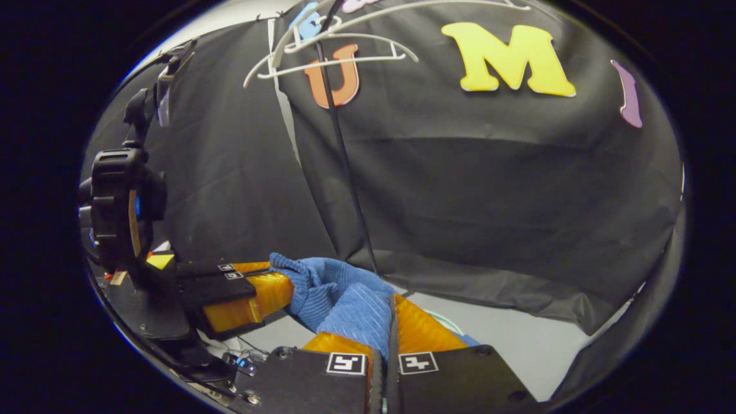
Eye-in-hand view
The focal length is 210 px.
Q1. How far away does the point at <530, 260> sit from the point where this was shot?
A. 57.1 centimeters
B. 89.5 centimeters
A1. A.

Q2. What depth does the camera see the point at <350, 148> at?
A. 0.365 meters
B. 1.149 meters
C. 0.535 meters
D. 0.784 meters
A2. D.

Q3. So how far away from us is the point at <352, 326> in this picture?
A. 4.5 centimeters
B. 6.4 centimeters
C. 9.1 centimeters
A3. C.

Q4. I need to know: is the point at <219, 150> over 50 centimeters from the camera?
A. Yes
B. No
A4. A.

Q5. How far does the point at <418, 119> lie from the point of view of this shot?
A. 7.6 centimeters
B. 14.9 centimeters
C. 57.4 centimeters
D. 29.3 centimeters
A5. C.

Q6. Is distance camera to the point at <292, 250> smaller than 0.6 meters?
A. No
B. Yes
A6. A.

